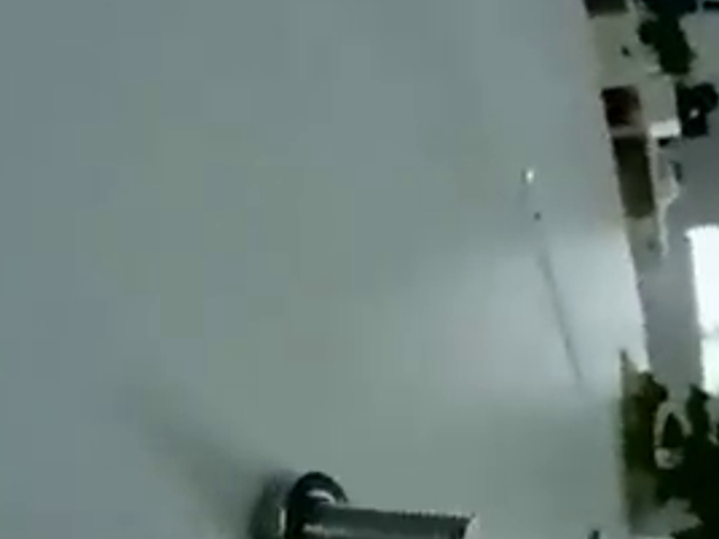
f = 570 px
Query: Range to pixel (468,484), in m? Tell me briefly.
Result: The camera sees pixel (468,484) at a depth of 0.305 m.
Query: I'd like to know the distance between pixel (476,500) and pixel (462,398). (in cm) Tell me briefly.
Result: The 3D distance between pixel (476,500) and pixel (462,398) comes to 6.3 cm.
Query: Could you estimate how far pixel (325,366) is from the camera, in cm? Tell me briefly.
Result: Pixel (325,366) is at a depth of 21.4 cm.
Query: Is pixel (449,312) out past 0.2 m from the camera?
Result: yes
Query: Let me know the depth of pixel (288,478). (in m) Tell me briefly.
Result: Pixel (288,478) sits 0.185 m from the camera.
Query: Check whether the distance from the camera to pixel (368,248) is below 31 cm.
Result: yes
